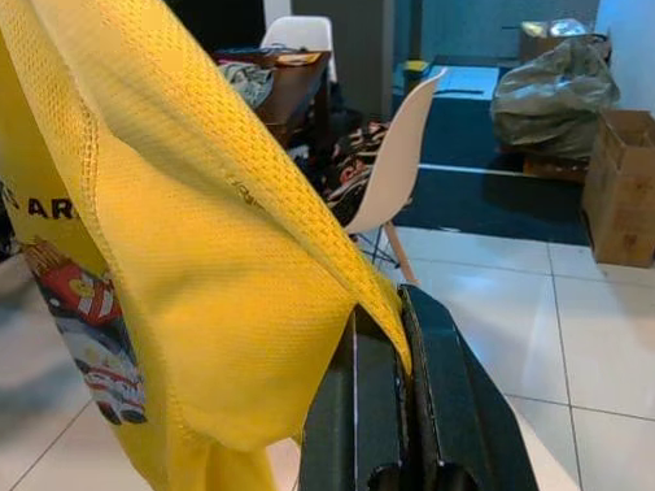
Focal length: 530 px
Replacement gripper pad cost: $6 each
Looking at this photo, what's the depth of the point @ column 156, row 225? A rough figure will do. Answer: 12 centimetres
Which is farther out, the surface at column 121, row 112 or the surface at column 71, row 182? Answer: The surface at column 71, row 182
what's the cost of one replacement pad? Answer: One replacement gripper pad costs $6.
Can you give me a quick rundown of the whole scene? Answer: A yellow mesh-textured garment or cloth with a printed graphic fills the left side, with its edge at the dark gripper jaws. Behind it is a room with glossy white floor tiles, white chairs and a dark table with items on it. Toward the back right there's a large full plastic bag and a brown cardboard box.
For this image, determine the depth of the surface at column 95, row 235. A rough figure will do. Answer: 12 centimetres
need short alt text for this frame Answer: A dark gripper holding the edge of a yellow printed fabric in a tiled room.
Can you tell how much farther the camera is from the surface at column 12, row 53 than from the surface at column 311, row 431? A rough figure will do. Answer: 6 centimetres
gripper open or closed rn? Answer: Closed on the fabric
